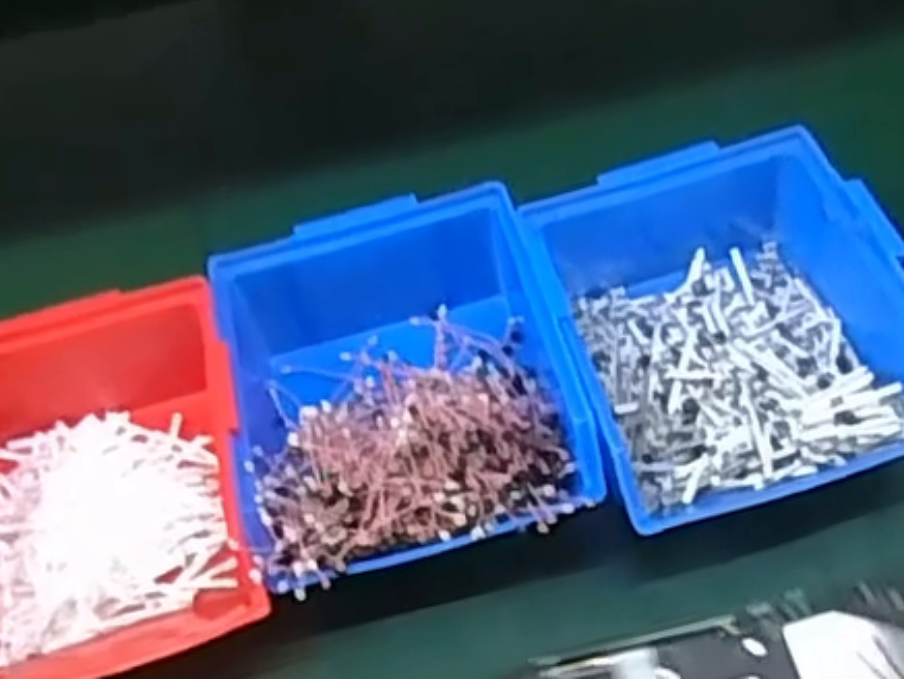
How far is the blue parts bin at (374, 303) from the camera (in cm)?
44.6
